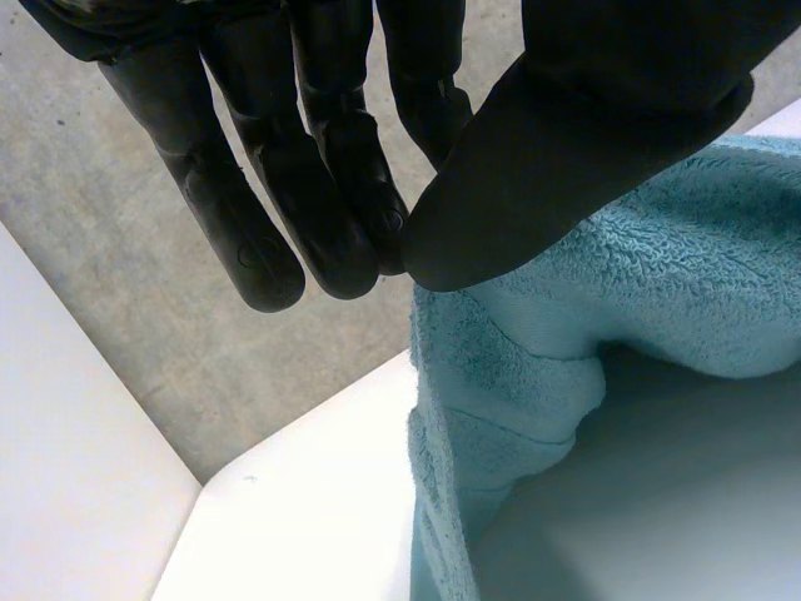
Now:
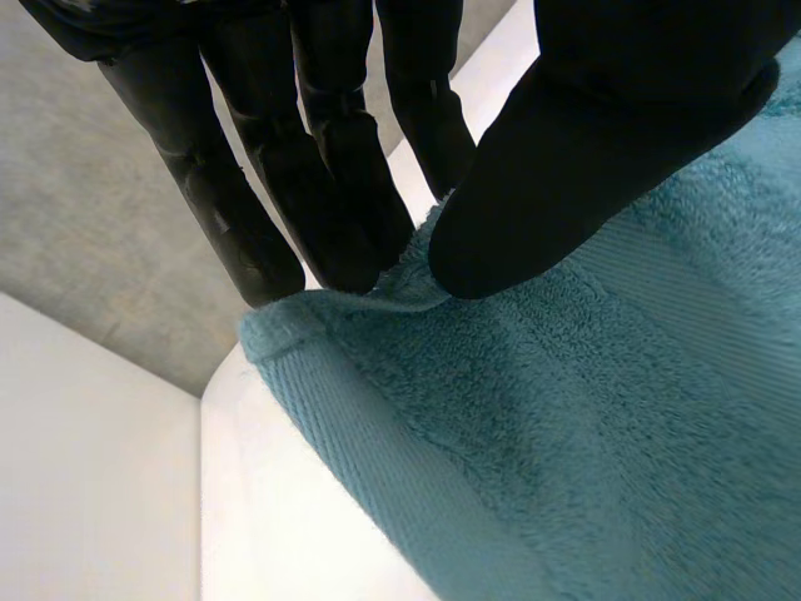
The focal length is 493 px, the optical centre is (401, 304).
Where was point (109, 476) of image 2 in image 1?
[76, 541]
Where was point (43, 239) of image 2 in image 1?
[134, 293]
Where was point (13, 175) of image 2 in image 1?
[136, 235]
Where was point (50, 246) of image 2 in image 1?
[137, 300]
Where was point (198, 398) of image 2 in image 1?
[201, 485]
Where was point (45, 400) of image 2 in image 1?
[62, 440]
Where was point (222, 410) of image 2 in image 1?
[215, 507]
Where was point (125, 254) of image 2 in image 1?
[195, 327]
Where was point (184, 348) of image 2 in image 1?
[209, 430]
